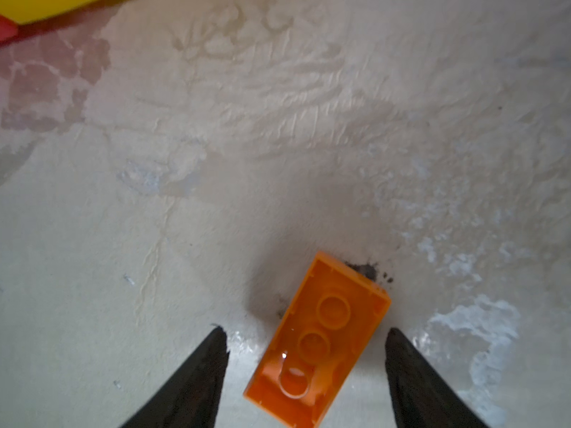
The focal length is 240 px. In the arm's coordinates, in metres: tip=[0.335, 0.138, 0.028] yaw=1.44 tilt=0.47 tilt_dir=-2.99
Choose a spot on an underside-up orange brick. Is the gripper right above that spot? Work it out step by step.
Underside-up orange brick: pixel (333, 307)
Going straight down, the gripper lands at: (307, 349)
Error right in the image ≈ 0.010 m
Error up in the image ≈ 0.015 m
Image right, in the arm's axes = (cos(yaw), sin(yaw)) = (cos(1.44), sin(1.44)) = (0.130, 0.991)
Image up, in the arm's axes = (-sin(yaw), cos(yaw)) = (-0.991, 0.130)
Move = error right × image right + error up × image up = 0.010 × (0.130, 0.991) + 0.015 × (-0.991, 0.130) = (-0.014, 0.012) m
Goal = tip + move = (0.335, 0.138) + (-0.014, 0.012) = (0.321, 0.150) m
Length of the move = √((-0.014)² + 0.012²) = 0.018 m
Lined up (within 0.02 m)? 0.018 < 0.02, so yes
